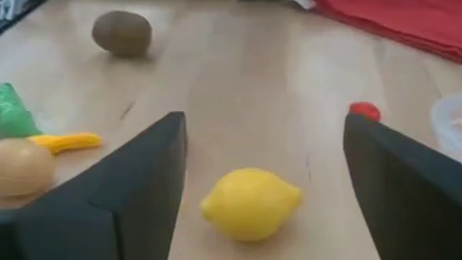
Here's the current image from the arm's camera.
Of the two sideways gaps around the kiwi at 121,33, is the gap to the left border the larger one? no
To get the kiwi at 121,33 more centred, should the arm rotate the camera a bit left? yes
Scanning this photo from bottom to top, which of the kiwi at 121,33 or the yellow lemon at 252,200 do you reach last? the kiwi
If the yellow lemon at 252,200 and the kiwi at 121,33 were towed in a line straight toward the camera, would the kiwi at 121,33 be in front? no
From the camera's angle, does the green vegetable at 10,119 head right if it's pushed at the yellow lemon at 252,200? yes
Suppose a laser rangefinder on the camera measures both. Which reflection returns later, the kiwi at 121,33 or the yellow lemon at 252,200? the kiwi
